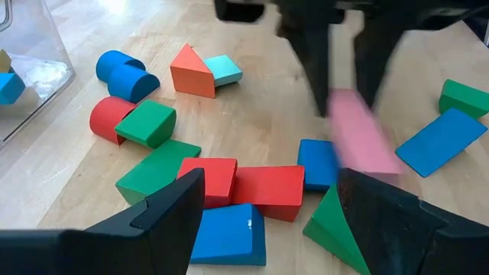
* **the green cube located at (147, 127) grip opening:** 3.5 cm
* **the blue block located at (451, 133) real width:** 3.0 cm
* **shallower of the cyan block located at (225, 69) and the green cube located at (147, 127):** the green cube
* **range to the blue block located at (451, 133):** 20.1 cm
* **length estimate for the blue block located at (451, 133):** 6.5 cm
